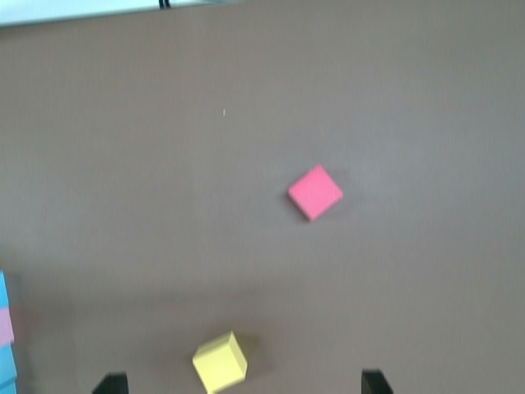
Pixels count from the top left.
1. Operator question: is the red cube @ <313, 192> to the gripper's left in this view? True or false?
false
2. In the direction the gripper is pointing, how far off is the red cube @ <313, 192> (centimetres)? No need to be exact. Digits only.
43
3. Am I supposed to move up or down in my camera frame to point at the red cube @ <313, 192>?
up
